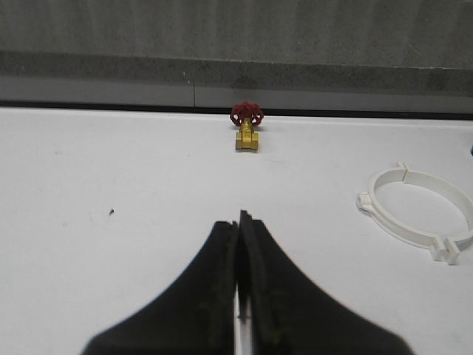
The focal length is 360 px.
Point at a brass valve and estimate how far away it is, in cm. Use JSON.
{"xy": [247, 115], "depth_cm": 56.5}
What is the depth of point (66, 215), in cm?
42.8
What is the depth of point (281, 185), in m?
0.487
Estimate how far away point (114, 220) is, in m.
0.426
